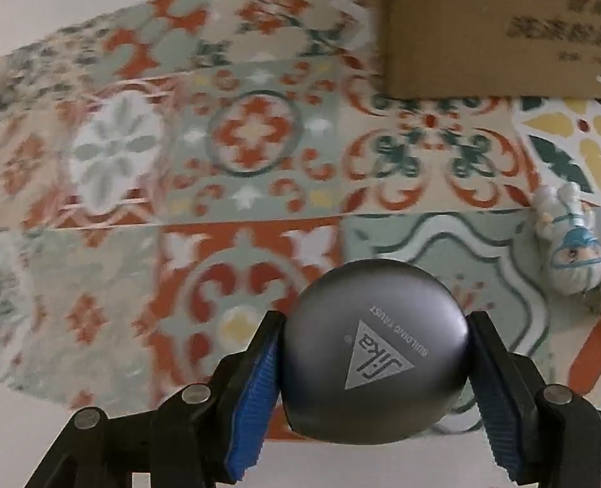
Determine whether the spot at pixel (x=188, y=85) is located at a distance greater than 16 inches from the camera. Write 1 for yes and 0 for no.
0
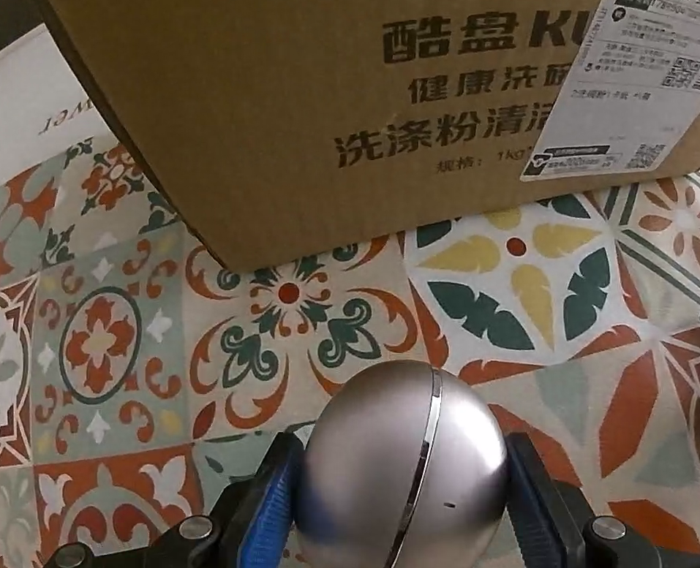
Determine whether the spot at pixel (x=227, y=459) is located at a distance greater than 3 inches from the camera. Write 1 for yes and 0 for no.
1
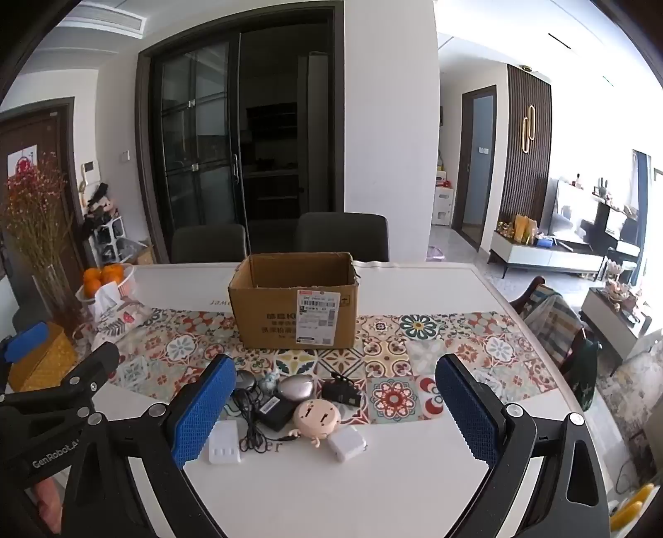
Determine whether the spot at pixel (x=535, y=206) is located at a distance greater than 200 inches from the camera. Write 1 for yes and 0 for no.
0
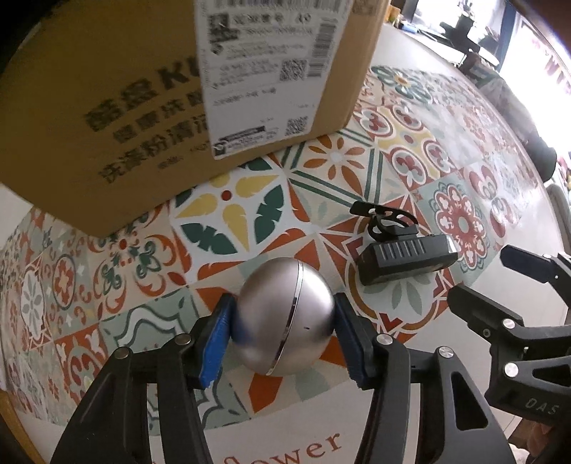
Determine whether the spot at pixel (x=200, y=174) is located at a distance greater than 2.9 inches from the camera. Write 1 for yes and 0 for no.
1
